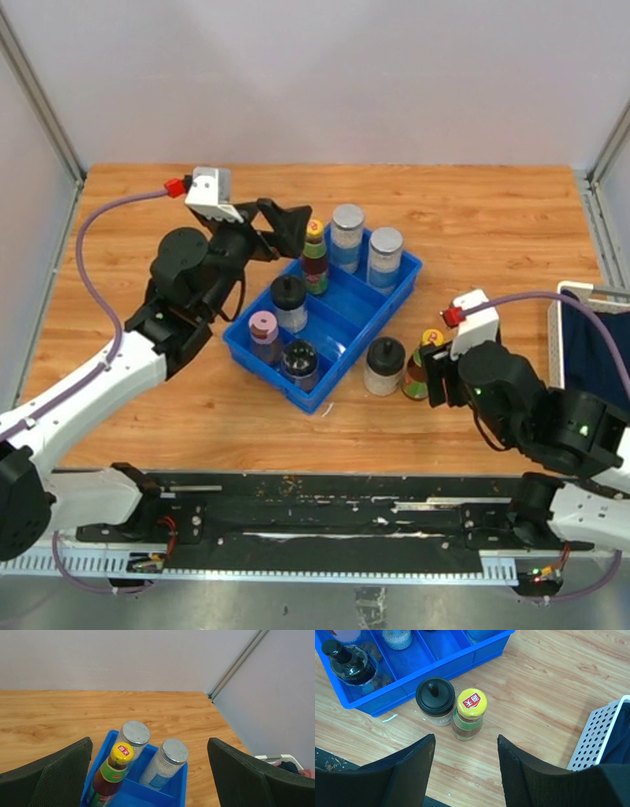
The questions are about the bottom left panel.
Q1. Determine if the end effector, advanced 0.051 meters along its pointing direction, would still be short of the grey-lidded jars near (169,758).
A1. Yes

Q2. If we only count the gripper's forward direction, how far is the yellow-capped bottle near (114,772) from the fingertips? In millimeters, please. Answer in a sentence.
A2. Only counting the approach direction, the yellow-capped bottle near (114,772) is forward of the fingertip plane by 43 millimeters.

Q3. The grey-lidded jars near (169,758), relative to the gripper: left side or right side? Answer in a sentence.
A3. With respect to the fingers, the grey-lidded jars near (169,758) is located on the right.

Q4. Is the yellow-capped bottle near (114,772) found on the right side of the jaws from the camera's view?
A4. No

